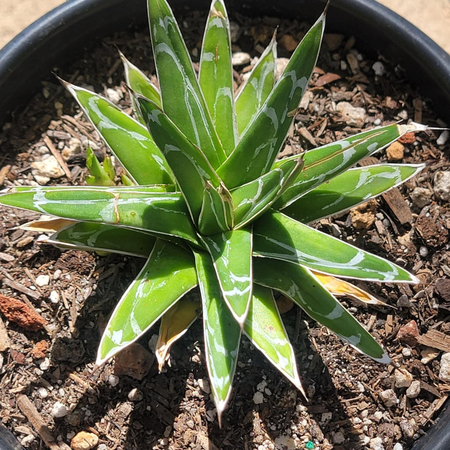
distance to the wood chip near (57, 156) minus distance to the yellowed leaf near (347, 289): 6.2 centimeters.
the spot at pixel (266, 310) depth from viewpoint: 32.6 centimeters.
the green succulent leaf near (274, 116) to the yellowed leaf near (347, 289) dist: 9.8 centimeters.
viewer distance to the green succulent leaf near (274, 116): 30.5 centimeters.
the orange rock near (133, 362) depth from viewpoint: 36.2 centimeters.
